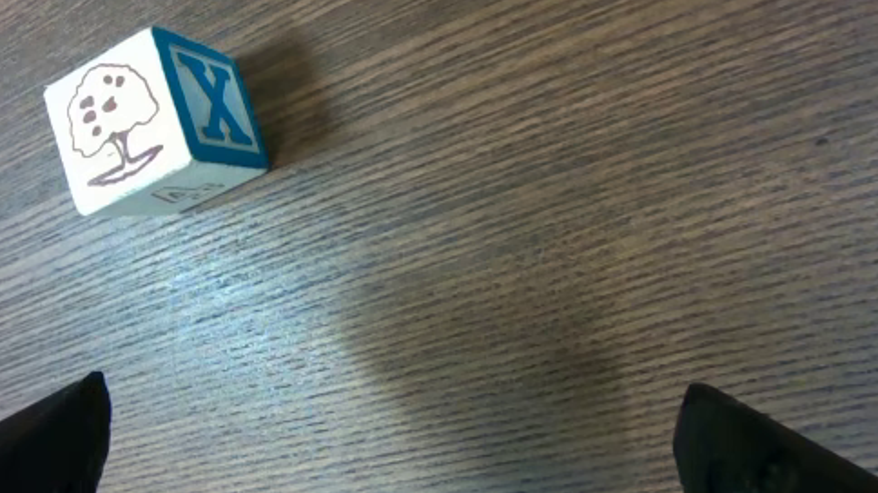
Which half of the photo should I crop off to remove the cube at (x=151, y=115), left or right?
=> left
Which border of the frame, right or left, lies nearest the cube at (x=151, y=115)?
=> left
